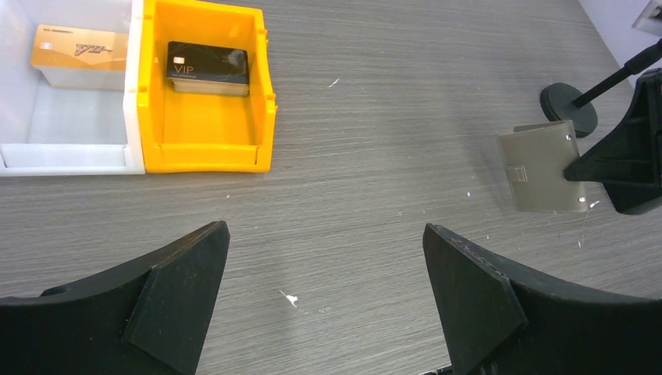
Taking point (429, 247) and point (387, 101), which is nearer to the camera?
point (429, 247)

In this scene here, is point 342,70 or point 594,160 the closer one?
point 594,160

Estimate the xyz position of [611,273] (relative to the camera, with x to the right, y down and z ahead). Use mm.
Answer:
(402, 122, 477)

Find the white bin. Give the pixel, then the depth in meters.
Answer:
(78, 117), 0.349 meters

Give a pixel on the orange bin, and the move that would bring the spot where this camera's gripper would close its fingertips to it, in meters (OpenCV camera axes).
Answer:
(207, 155), offset (-0.119, -0.050, 0.183)

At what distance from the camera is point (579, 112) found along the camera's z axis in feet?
1.914

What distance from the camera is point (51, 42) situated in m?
0.338

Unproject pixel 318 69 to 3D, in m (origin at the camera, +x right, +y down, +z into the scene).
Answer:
(-0.017, -0.166, 0.472)

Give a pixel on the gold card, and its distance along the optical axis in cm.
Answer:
[78, 48], 34.4 cm

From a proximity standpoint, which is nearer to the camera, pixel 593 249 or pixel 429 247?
pixel 429 247

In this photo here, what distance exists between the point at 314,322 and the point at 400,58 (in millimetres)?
408

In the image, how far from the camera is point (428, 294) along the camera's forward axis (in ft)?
1.263

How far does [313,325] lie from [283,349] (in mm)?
36

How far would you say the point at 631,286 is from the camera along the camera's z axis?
1.570 ft

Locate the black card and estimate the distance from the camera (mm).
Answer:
(208, 65), 389 mm

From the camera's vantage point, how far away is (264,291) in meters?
0.336

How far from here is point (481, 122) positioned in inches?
20.64

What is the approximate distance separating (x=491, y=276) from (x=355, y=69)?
1.476 feet

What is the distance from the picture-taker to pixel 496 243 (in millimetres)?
440

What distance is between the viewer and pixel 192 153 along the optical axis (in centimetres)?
32.6

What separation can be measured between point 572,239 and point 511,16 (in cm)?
46.6
